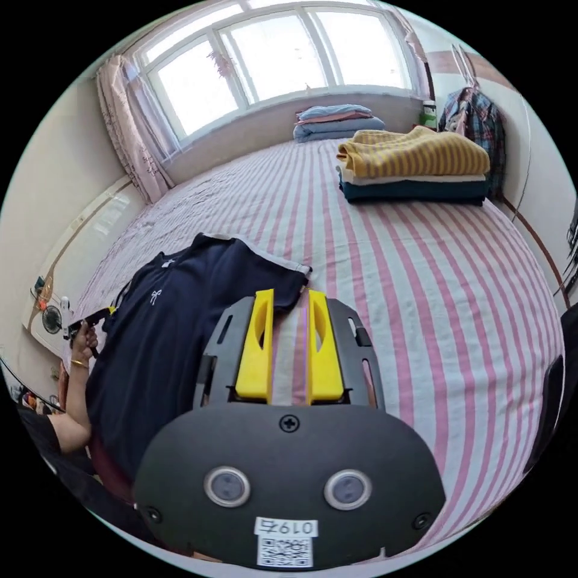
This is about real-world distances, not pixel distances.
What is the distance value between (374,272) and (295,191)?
32.8cm

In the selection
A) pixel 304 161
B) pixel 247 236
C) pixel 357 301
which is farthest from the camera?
pixel 304 161

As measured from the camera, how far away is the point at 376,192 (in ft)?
0.848

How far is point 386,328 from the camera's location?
15.2cm

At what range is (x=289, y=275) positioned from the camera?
22.4cm

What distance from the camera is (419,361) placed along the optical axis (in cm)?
12.1

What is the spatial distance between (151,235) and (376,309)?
99.7cm

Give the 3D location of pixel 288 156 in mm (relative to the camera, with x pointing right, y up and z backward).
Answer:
(-11, 656, -657)

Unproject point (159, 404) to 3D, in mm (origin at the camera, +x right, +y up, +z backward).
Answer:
(-196, -164, -174)

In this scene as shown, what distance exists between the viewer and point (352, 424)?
0.043 m

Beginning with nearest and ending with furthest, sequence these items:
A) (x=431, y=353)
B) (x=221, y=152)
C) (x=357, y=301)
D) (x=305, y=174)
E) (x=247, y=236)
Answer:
(x=431, y=353), (x=357, y=301), (x=247, y=236), (x=305, y=174), (x=221, y=152)

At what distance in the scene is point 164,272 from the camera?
0.358 meters

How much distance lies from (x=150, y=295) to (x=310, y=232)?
1.274ft

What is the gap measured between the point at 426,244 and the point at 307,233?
187 mm

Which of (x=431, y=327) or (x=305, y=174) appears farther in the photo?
(x=305, y=174)

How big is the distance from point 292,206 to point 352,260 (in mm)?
215

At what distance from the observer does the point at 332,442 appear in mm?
39

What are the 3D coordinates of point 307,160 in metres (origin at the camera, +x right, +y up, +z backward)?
(0.067, 0.528, -0.548)

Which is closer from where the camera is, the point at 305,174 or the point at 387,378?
the point at 387,378

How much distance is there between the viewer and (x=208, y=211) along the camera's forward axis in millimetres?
511

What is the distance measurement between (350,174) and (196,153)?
1.739 metres

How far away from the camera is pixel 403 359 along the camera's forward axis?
5.09 inches
